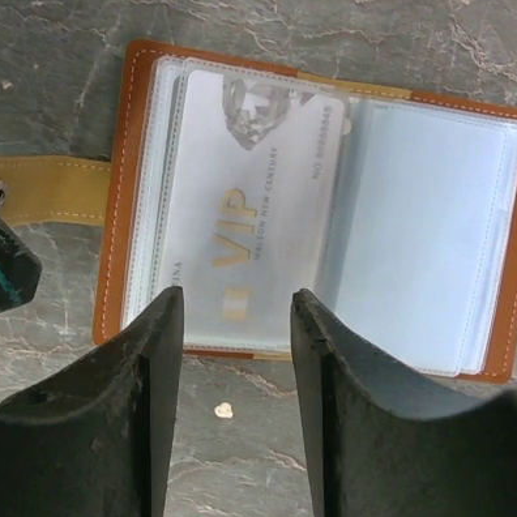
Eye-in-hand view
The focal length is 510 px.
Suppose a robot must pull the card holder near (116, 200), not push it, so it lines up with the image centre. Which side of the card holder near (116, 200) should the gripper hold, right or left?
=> right
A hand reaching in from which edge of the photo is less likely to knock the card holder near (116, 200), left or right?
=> right
